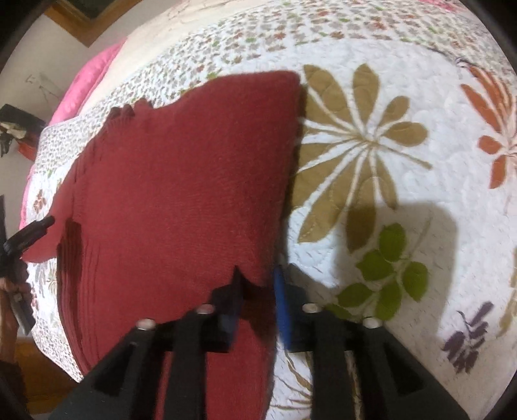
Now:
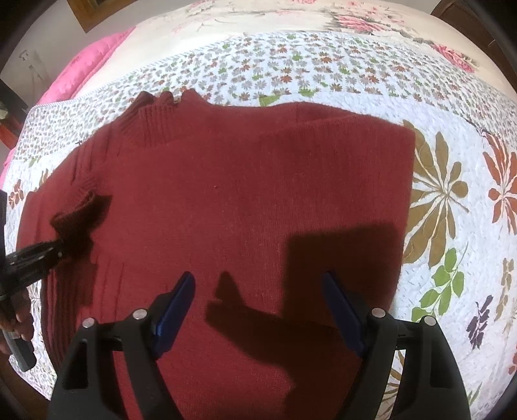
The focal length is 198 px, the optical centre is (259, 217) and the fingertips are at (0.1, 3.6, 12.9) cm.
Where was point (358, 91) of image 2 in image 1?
[259, 54]
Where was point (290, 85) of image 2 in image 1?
[202, 73]
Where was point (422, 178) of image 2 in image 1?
[324, 127]
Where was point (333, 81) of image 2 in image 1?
[236, 54]
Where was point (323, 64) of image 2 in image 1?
[234, 40]
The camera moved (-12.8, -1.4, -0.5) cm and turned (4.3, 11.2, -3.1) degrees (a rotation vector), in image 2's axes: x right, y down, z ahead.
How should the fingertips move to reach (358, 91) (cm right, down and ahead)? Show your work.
Same point in image 1: (259, 54)
Lens distortion: too large to triangulate
Estimated depth ≈ 16.1 cm
Right of the camera ≈ 10.6 cm
Down from the camera ≈ -13.5 cm
From the fingertips = (right, down, depth) - fingertips = (10.6, -13.5, 16.1) - (0.1, 3.6, 12.9) = (10.5, -17.1, 3.2) cm
If I closed now, would that point be between the fingertips? no
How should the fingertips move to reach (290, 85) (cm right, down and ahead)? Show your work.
Same point in image 1: (202, 73)
Lens distortion: too large to triangulate
Estimated depth ≈ 18.3 cm
Right of the camera ≈ 3.4 cm
Down from the camera ≈ -14.7 cm
From the fingertips = (right, down, depth) - fingertips = (3.4, -14.7, 18.3) - (0.1, 3.6, 12.9) = (3.3, -18.3, 5.4) cm
If I closed now, would that point be between the fingertips? no
